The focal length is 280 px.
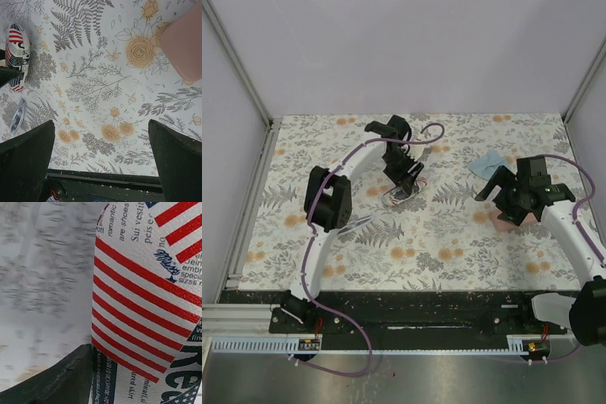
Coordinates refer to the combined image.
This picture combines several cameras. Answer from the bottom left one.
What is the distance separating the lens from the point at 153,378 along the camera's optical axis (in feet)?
0.421

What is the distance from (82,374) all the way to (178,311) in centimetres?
5.1

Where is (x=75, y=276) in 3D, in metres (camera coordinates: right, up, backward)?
(-0.014, 0.014, -0.157)

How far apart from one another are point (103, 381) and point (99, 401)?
1.5 cm

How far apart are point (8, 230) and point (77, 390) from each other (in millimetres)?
83

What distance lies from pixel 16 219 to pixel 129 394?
0.332ft

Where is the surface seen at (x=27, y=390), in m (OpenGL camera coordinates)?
(-0.023, -0.027, -0.090)

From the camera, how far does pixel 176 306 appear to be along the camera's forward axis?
110 mm

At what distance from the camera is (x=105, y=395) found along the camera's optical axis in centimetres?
14.5

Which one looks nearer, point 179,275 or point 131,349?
point 179,275

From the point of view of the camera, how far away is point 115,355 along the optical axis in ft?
0.434

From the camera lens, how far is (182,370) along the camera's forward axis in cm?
12.4

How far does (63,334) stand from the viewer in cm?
17.3

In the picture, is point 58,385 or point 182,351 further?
point 182,351

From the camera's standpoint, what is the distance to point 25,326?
0.550 ft

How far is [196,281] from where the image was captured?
10.5 cm

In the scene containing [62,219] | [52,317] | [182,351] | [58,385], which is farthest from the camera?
[52,317]
